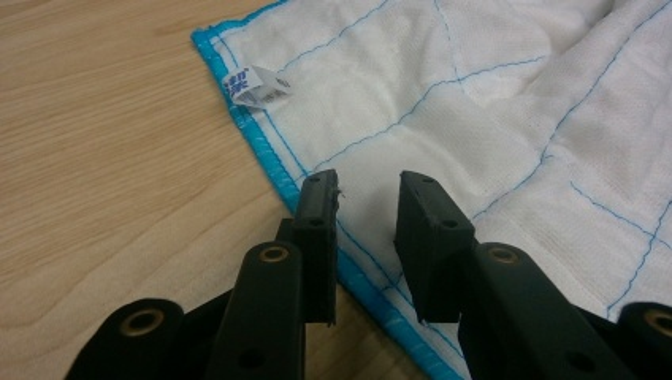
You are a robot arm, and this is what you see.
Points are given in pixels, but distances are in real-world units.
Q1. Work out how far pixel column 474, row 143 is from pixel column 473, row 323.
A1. ~6.6 centimetres

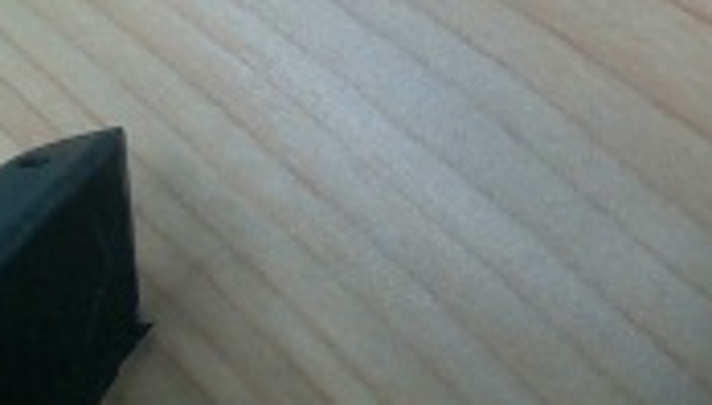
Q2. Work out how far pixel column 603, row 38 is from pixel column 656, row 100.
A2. ~1.1 centimetres

